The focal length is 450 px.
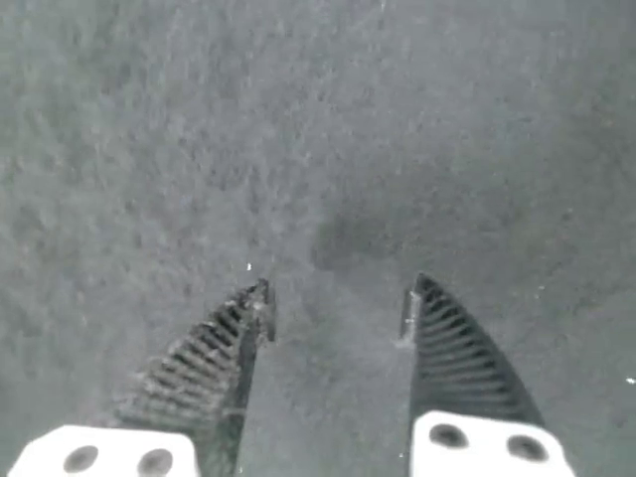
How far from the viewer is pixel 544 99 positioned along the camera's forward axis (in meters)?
0.123

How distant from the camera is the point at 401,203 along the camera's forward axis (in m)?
0.134

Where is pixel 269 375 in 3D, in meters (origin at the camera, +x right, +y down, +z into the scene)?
(-0.015, 0.050, 0.156)

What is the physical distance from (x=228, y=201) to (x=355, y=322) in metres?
0.057

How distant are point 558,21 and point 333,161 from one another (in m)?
0.068

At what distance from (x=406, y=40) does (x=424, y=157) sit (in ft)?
0.104

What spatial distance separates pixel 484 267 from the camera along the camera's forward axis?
0.141 metres

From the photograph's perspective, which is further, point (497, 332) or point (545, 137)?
point (497, 332)

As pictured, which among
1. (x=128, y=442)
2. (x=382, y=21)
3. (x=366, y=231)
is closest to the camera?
(x=128, y=442)

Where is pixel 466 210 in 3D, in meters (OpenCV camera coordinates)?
(0.046, -0.006, 0.135)

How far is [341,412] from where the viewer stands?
162mm

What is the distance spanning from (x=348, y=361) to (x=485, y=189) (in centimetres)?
7.2

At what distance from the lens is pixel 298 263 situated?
142mm

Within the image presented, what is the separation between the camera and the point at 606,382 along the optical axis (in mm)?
155

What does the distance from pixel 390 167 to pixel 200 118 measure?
56 mm

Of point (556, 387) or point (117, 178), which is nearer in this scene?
point (117, 178)

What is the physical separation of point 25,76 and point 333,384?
0.436 ft

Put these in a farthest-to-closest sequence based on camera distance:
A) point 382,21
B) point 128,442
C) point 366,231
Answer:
point 366,231 → point 382,21 → point 128,442

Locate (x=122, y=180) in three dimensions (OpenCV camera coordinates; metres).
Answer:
(-0.056, -0.015, 0.133)

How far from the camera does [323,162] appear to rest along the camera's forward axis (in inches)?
5.13

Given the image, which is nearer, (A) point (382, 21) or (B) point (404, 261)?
(A) point (382, 21)

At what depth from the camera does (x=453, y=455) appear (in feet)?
0.233

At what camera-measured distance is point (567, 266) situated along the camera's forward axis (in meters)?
0.141
